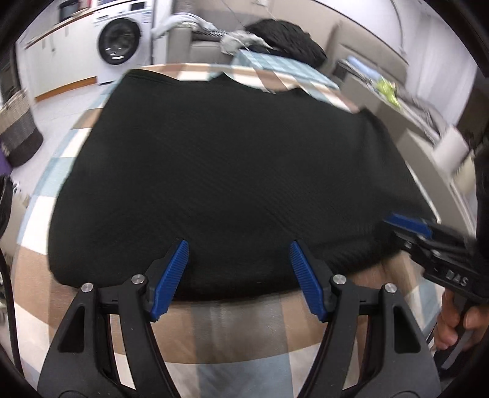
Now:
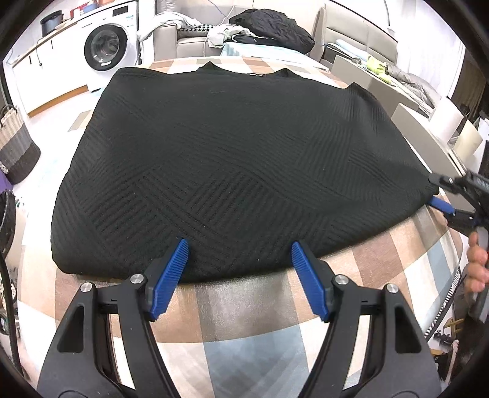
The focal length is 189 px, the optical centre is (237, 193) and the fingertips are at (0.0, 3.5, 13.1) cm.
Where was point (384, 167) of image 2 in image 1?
[385, 198]
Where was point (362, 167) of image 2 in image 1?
[365, 196]
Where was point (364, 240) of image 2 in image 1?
[357, 271]
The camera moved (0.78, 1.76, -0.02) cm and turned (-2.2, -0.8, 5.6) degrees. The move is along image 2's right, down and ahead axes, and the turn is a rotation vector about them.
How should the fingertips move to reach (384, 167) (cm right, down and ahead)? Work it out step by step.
Match in image 1: (385, 198)
Lens distortion: too large to triangulate
Depth ≈ 21.0 cm
Right of the camera ≈ 21.2 cm
Down from the camera ≈ -3.7 cm
From the fingertips = (right, down, depth) − fingertips = (21.2, -3.7, 21.0) − (0.0, 3.5, 13.1) = (21.2, -7.2, 7.9) cm
Would closing now pinch that exact spot? no
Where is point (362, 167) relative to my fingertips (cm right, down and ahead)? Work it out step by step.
Match in image 1: (365, 196)
Lens distortion: too large to triangulate
Depth ≈ 20.4 cm
Right of the camera ≈ 16.2 cm
Down from the camera ≈ -3.3 cm
From the fingertips = (right, down, depth) − fingertips = (16.2, -3.3, 20.4) − (0.0, 3.5, 13.1) = (16.2, -6.8, 7.3) cm
Would closing now pinch that exact spot? no
